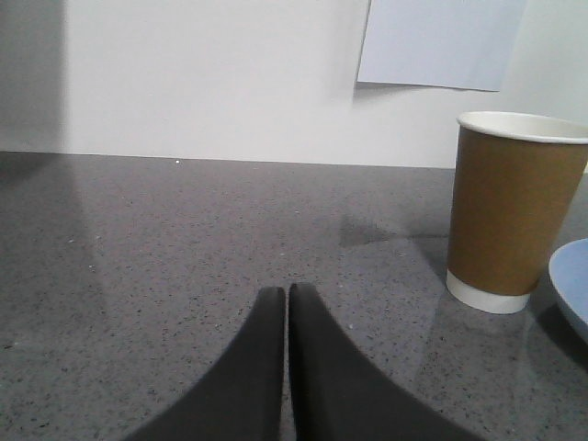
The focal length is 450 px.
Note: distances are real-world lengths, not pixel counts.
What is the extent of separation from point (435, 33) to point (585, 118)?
0.831 feet

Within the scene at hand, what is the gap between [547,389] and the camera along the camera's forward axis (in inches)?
9.71

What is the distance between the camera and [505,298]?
1.001ft

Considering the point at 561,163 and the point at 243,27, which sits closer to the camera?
the point at 561,163

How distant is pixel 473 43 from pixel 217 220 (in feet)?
1.347

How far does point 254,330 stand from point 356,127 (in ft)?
1.863

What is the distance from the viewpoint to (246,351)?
0.084 m

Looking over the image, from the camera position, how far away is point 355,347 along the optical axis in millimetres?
86

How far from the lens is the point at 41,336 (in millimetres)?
270

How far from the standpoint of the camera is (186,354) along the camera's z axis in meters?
0.259

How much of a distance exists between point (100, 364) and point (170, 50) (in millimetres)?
447

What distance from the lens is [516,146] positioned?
10.71 inches

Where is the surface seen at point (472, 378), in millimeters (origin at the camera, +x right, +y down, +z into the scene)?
(104, 97, 251)

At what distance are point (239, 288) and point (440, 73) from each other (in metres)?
0.434

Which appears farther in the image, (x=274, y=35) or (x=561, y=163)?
(x=274, y=35)

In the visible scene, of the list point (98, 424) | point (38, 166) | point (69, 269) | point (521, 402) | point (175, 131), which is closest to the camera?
point (98, 424)

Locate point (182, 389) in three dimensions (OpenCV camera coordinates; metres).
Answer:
(-0.052, 0.097, 0.236)

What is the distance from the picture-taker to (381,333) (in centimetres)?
28.2

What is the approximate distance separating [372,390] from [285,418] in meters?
0.162

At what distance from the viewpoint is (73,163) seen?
0.595 m

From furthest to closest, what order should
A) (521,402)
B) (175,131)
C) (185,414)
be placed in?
(175,131) → (521,402) → (185,414)

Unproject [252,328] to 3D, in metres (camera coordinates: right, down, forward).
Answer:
(-0.006, 0.026, 0.093)

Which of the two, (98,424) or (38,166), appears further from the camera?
(38,166)
